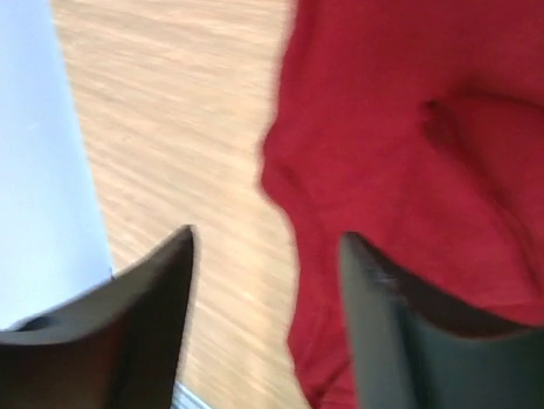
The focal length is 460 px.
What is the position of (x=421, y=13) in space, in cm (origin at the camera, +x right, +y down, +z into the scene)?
(6.0, -7.6, 17.8)

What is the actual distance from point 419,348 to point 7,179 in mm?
489

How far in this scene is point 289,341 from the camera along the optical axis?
13.66 inches

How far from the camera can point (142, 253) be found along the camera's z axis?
17.74 inches

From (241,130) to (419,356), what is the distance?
22.6 cm

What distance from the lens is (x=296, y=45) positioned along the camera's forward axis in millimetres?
222

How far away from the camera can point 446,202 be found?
0.212 m

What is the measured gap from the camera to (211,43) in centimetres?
26.2

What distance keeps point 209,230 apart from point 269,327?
0.090m

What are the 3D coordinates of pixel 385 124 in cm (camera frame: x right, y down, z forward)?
(5.3, -3.7, 21.2)

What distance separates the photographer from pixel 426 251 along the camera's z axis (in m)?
0.232

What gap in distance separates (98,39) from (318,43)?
0.636 ft

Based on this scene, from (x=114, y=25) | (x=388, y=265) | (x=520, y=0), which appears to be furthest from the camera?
(x=114, y=25)

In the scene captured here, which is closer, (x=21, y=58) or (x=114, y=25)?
(x=114, y=25)

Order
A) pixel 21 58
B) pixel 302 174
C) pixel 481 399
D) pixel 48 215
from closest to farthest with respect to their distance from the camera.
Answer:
pixel 481 399
pixel 302 174
pixel 21 58
pixel 48 215

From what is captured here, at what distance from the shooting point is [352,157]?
23.4cm

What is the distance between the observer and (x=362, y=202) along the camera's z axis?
24.2 centimetres

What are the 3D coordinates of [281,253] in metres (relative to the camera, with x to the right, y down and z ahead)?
(0.006, 0.033, 0.311)

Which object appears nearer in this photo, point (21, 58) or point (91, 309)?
point (91, 309)

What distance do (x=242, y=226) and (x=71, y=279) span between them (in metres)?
0.353

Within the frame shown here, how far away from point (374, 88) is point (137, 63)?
0.182 m

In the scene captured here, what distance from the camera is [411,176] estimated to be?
0.217 meters

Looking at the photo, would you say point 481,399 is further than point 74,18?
No
